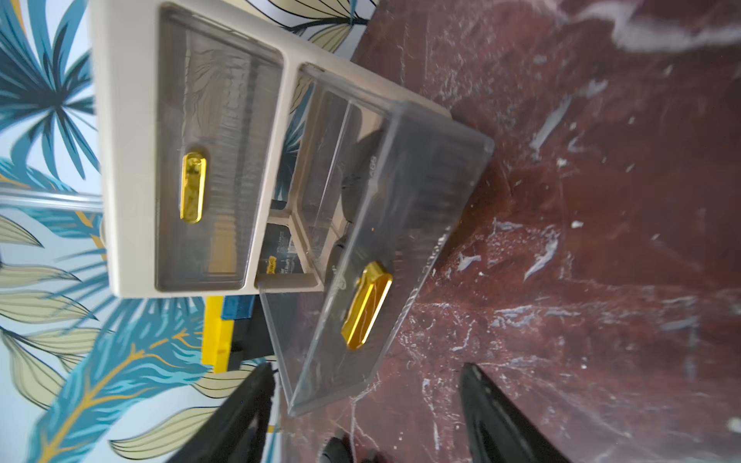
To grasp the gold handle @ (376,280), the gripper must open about 1.5 cm.
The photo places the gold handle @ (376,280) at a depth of 12.8 cm.
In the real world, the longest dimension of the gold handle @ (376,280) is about 4.8 cm.
